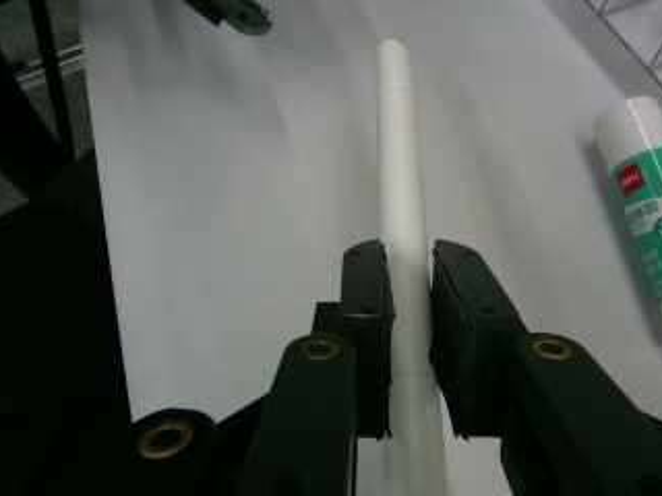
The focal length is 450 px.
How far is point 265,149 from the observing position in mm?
223

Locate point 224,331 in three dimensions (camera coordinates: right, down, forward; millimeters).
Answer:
(-43, 35, 189)

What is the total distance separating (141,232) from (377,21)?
0.545 ft

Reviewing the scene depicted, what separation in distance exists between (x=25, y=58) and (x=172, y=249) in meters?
1.386

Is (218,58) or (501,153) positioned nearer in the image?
(501,153)

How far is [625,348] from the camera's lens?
15.9cm

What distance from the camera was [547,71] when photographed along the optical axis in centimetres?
21.3

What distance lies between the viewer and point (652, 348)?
157mm

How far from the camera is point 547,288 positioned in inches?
6.79

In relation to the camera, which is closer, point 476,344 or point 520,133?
point 476,344

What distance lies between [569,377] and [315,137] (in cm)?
18.2

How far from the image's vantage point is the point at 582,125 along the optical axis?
0.651 feet

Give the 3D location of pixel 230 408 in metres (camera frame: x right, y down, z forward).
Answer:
(-0.038, 0.062, 0.176)

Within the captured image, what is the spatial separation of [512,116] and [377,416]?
0.585 feet

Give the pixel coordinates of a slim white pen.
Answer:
(400, 176)

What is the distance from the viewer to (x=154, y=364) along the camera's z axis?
0.189 m

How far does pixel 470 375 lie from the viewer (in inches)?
2.75

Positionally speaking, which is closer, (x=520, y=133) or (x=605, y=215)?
(x=605, y=215)
